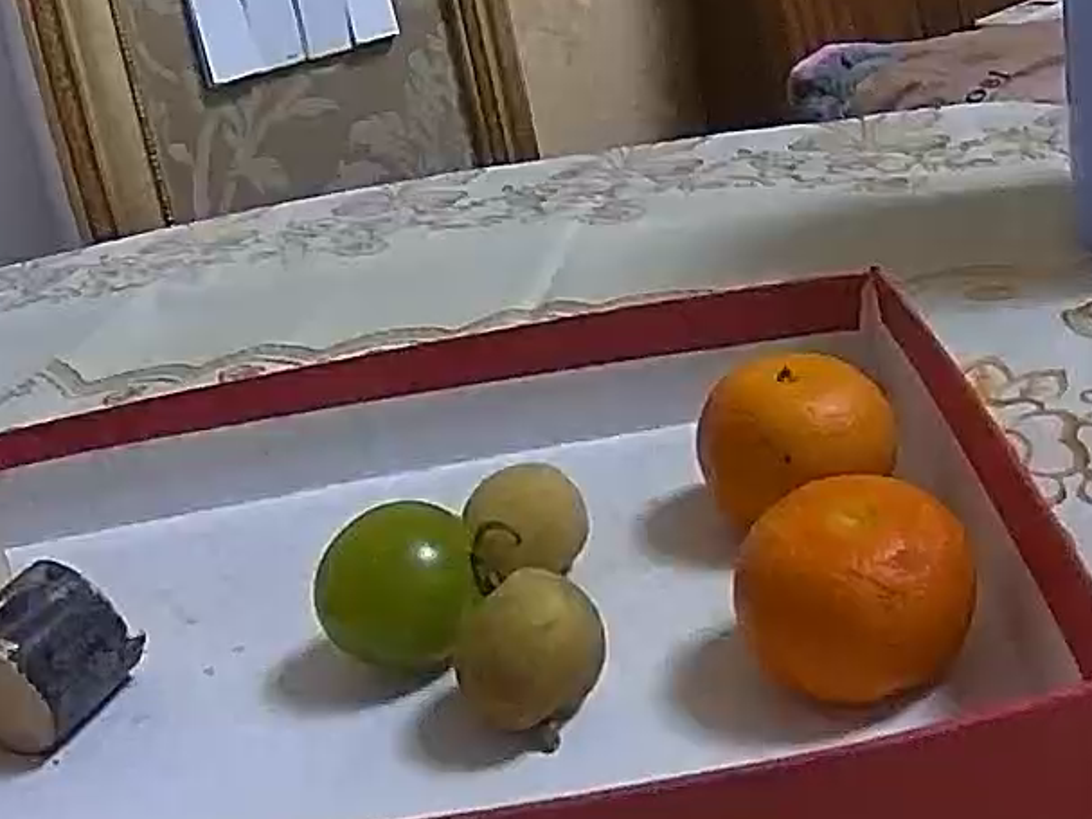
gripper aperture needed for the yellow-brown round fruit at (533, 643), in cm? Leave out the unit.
2.5
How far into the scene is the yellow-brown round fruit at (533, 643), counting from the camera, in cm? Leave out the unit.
23.6
